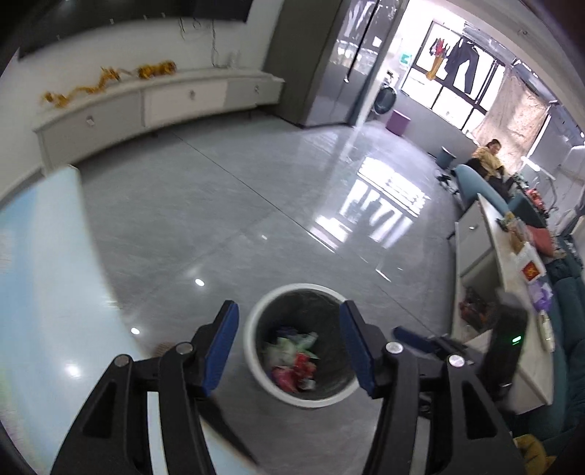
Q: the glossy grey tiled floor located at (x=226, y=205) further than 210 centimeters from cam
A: no
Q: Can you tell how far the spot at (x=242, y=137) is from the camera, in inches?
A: The depth of the spot at (x=242, y=137) is 53.8 inches.
